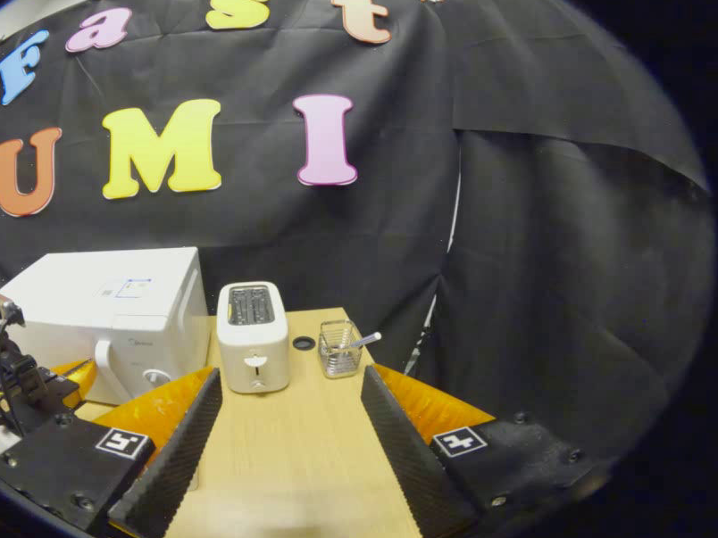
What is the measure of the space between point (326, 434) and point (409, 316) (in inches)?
27.84

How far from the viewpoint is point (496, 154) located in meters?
0.730

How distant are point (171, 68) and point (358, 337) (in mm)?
1000

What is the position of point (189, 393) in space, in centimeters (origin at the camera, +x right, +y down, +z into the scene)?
(-7.2, 6.6, 10.1)

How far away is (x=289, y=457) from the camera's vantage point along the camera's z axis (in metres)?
0.371

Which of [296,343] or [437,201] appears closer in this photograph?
[296,343]

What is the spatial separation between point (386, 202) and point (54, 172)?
1.059 metres

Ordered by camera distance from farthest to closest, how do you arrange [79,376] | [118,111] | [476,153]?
[476,153], [118,111], [79,376]

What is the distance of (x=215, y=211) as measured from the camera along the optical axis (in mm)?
713

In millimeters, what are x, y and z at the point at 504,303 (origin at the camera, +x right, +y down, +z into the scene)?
(457, 120, 796)

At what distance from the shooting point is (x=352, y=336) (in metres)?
0.654

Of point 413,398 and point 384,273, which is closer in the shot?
point 413,398

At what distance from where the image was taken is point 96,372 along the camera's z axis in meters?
0.264

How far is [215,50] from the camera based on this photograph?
1.695 ft

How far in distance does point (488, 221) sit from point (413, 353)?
0.705 metres

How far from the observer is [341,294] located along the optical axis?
3.112ft

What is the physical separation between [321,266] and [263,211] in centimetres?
26.2

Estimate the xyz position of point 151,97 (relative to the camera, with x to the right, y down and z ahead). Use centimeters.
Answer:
(-54.8, -57.2, 50.8)

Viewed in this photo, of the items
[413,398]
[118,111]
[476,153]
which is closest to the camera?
[413,398]

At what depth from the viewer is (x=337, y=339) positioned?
647 mm

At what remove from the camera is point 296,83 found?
0.647 metres

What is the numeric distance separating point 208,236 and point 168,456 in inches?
31.20
